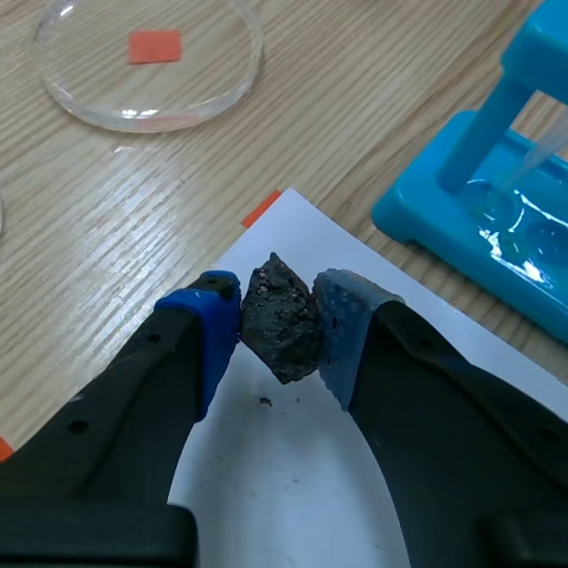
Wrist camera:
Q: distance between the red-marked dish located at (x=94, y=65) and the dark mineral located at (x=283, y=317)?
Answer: 13.7 centimetres
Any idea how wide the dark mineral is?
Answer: 2.9 centimetres
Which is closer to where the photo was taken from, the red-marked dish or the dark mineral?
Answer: The dark mineral
